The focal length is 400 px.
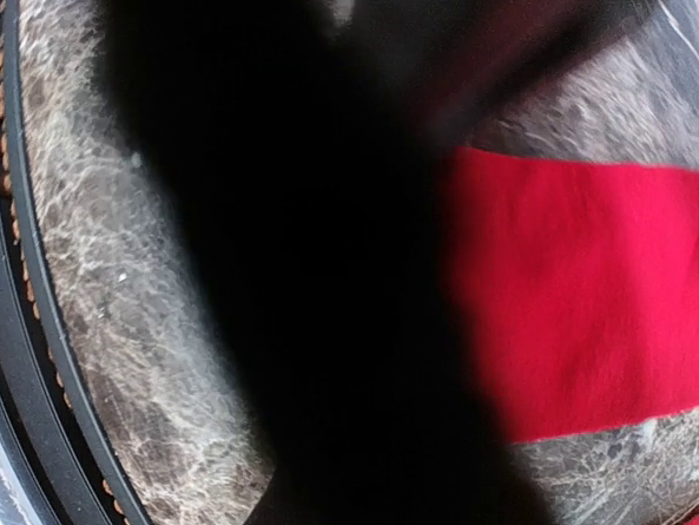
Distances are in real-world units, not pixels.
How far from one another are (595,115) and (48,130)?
0.174 metres

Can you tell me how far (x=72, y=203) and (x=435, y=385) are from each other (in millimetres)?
120

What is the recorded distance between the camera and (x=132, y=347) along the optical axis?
105mm

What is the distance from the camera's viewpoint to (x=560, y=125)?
0.101 m

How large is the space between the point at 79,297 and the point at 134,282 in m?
0.022

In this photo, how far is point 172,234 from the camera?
0.341ft

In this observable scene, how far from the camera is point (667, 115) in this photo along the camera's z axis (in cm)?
10.0

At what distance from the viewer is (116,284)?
0.104 metres

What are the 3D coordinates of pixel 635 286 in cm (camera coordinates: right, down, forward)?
(8.5, 0.7, 9.9)

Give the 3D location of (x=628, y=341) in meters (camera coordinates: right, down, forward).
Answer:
(0.083, 0.023, 0.100)

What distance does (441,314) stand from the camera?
4.01 inches

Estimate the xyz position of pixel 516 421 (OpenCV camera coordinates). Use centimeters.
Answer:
(4.8, 4.5, 10.2)

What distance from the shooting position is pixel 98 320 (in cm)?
10.5

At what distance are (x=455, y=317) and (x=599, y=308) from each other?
4.4cm

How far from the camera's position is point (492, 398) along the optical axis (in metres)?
0.102

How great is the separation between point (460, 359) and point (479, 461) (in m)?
0.033

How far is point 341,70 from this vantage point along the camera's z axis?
102 mm

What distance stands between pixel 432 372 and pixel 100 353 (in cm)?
9.7
